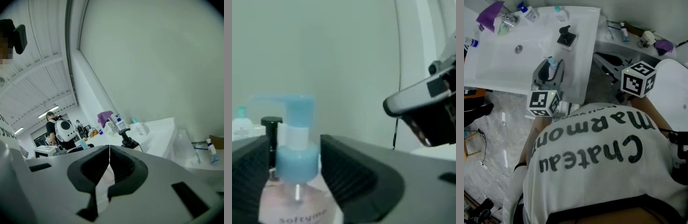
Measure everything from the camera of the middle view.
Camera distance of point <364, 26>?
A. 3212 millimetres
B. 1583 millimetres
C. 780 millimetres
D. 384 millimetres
C

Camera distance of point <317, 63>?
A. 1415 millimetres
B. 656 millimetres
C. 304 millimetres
B

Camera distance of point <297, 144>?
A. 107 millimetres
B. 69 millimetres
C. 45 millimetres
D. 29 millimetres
A

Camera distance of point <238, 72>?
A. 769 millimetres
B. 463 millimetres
B

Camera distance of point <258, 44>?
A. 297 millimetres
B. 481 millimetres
B

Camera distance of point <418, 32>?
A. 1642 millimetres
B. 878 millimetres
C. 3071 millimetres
B

